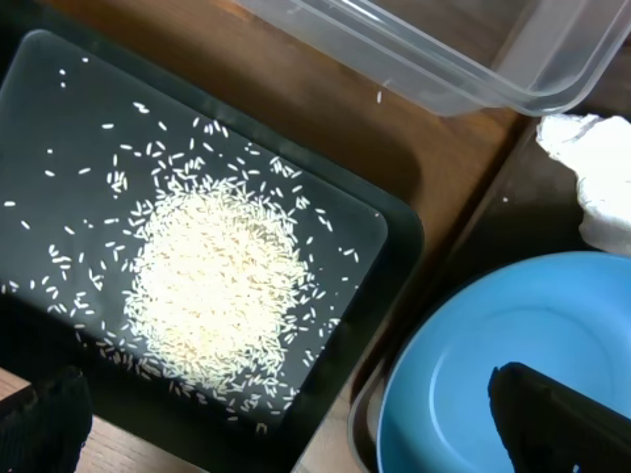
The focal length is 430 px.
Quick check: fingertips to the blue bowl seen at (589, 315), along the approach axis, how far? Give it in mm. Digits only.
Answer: 140
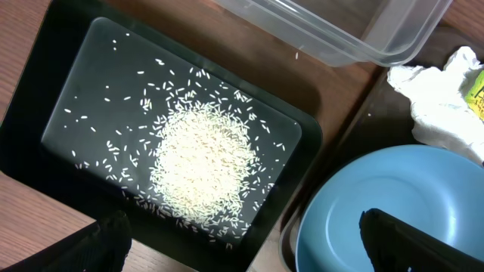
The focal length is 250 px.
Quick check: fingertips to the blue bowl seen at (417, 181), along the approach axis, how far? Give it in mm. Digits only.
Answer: 140
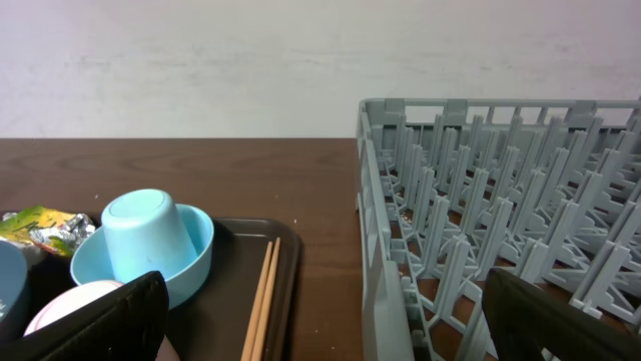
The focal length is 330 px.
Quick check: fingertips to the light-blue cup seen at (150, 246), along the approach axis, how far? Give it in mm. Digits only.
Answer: 146
